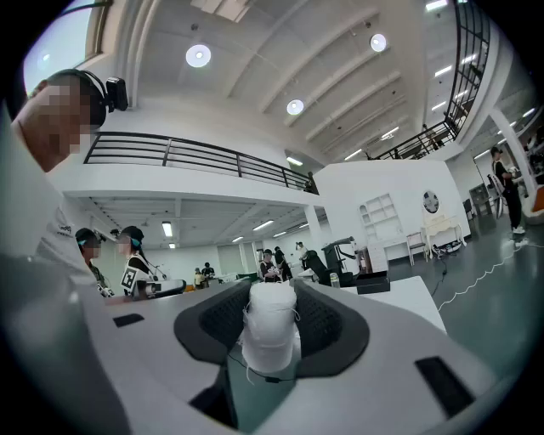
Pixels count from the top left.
between the spot at pixel column 177, row 189 and the box at pixel column 372, row 283 which is further from camera
Answer in a sentence. -> The spot at pixel column 177, row 189 sits farther back.
how far the box at pixel column 372, row 283 from the spot at pixel column 167, row 265
Measure in feet. Tell me briefly. -> 22.0 ft or so.
Camera-wise, the spot at pixel column 167, row 265 or the spot at pixel column 325, row 137, which is closer? Answer in a sentence. -> The spot at pixel column 167, row 265 is the nearer one.
which one closer to camera, the spot at pixel column 194, row 141 or the spot at pixel column 300, row 165? Tell me briefly. -> Closer: the spot at pixel column 194, row 141
Give an estimate of the distance between the spot at pixel column 300, row 165 and the spot at pixel column 177, row 189. Measure in feet. Tell me briefly. -> Approximately 19.8 ft.
